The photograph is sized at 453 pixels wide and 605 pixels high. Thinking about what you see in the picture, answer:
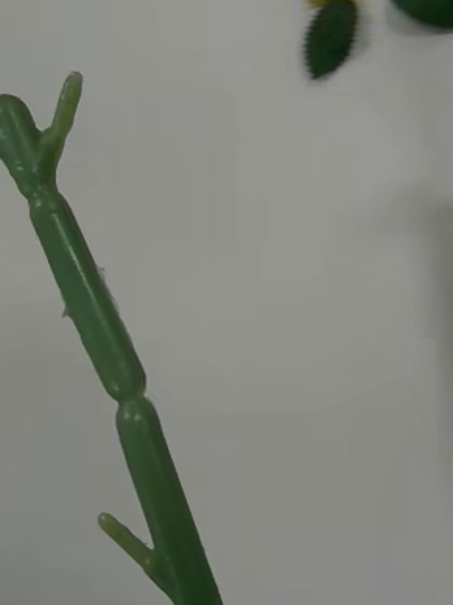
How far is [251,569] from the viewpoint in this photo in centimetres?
34.9

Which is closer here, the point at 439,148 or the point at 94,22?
the point at 439,148

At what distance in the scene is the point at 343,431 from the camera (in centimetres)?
34.0

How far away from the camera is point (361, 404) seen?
1.111 ft

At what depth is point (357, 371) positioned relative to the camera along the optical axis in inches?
13.44

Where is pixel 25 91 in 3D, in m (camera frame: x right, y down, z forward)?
(-0.142, -0.148, 0.434)

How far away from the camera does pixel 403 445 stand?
1.081 feet

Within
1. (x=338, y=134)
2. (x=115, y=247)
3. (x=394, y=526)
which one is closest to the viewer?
(x=394, y=526)

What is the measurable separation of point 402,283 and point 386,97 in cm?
10.4

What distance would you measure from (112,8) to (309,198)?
0.192 meters

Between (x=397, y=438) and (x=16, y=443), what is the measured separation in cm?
25.1

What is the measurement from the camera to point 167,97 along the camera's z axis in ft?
1.299

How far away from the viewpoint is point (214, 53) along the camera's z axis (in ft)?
1.273

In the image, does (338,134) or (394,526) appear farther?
(338,134)

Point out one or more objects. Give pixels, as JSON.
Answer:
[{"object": "knobbly green stem", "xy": [86, 306]}]

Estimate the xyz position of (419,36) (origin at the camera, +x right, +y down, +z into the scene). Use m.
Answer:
(0.106, -0.146, 0.348)

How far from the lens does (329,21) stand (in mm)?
357

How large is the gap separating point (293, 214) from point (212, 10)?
0.142m
